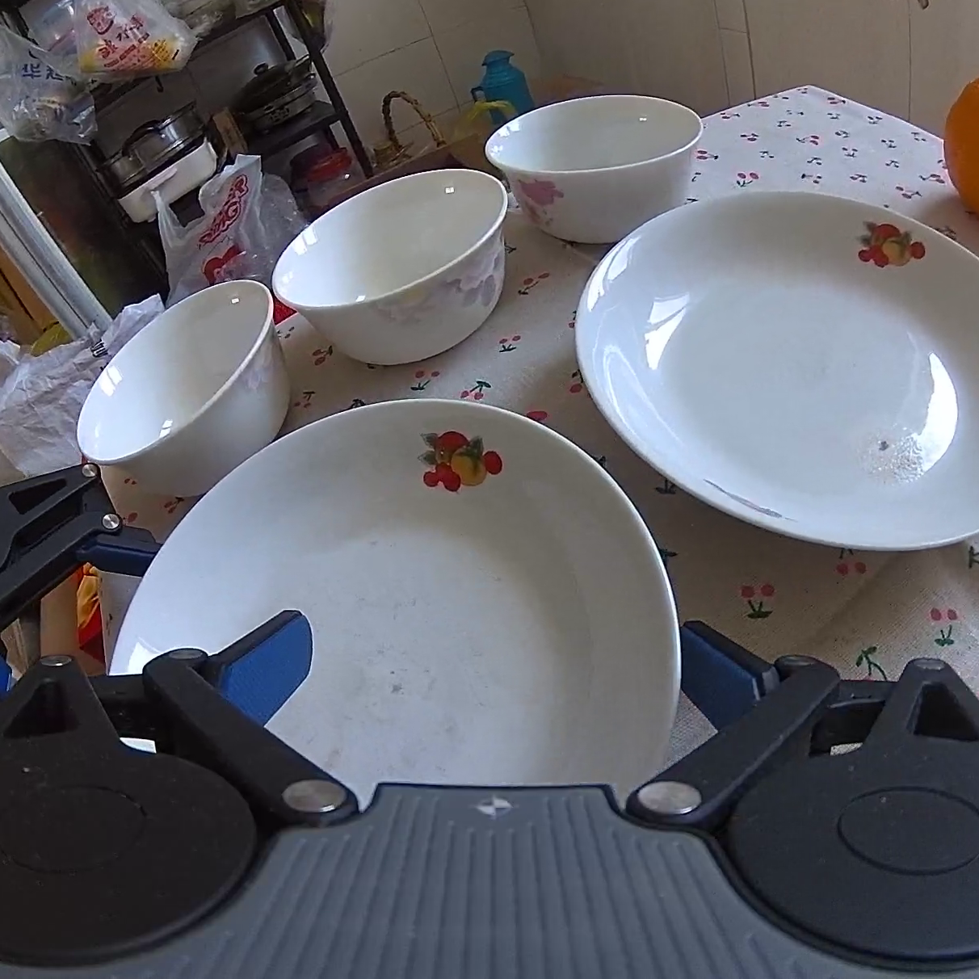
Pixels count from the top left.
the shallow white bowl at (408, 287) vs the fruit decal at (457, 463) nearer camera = the fruit decal
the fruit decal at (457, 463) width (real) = 16 mm
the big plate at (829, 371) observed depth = 205 mm
